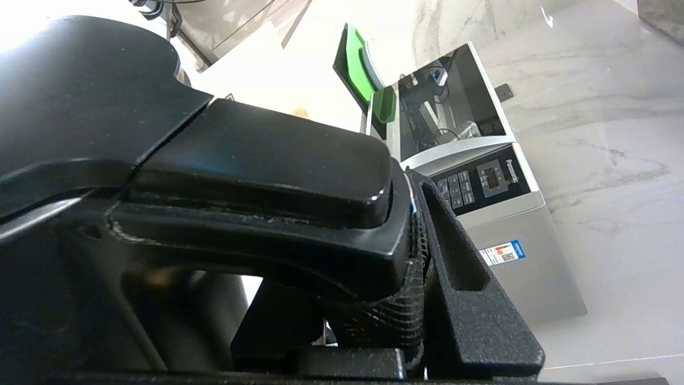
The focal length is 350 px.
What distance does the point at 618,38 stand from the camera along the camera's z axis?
39.39 inches

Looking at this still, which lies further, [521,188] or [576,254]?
[576,254]

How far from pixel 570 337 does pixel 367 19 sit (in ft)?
3.526

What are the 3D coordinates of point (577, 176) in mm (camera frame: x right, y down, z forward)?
(537, -43, 788)

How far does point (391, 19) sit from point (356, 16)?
1.173 feet

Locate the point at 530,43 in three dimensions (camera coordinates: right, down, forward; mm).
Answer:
(674, -549, 1237)

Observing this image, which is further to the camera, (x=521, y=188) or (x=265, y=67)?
(x=521, y=188)

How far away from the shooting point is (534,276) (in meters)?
0.509

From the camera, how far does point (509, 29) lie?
135.8 centimetres

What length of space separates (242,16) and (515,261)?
1.319 m

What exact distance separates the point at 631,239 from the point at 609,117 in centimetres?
35.6

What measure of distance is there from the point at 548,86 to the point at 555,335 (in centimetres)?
75.3

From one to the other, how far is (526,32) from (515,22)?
76 mm

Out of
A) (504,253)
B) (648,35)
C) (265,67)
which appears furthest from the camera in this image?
(648,35)

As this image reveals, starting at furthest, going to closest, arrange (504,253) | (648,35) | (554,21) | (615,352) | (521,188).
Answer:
1. (554,21)
2. (648,35)
3. (615,352)
4. (504,253)
5. (521,188)

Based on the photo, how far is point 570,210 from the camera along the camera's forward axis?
74.7cm

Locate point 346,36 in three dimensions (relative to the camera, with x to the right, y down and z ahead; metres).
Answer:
(0.006, -0.424, 0.920)

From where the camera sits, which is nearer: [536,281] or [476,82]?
[536,281]

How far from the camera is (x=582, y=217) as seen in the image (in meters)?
0.723

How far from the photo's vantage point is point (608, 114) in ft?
2.787

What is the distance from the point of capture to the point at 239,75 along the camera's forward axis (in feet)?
0.922

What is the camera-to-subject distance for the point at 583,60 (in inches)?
40.41

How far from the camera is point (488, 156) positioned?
481mm
